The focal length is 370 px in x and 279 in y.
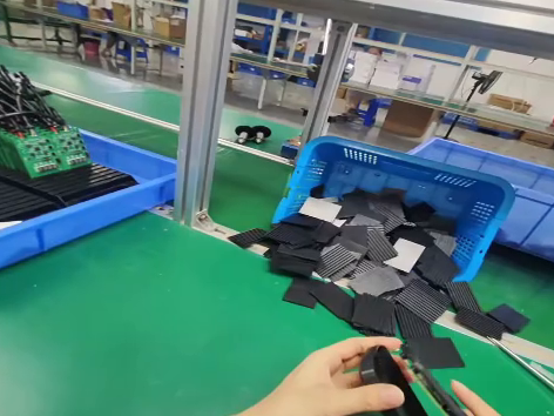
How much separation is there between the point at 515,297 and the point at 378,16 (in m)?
0.75

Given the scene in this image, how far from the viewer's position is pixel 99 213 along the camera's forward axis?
0.58 m

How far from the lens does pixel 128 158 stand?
75.7 centimetres

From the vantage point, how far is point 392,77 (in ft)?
11.96

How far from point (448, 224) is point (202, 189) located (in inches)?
17.16

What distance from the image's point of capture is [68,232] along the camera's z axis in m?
0.54

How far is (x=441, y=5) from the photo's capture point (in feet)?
1.16

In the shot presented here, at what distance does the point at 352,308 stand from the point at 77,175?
56.8cm

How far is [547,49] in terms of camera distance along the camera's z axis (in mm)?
587

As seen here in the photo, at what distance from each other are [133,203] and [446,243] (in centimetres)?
53.4

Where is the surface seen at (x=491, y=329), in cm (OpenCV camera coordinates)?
(29.9, 22.4, 49.9)

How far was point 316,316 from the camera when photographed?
48.4cm

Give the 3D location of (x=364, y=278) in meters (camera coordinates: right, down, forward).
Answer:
(0.132, 0.138, 0.549)

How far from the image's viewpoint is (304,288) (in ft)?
1.73

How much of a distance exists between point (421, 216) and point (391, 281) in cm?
20.0

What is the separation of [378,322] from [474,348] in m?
0.13

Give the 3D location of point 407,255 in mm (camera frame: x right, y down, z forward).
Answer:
(212, 100, 587)

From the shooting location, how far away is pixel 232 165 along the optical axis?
1.05 meters
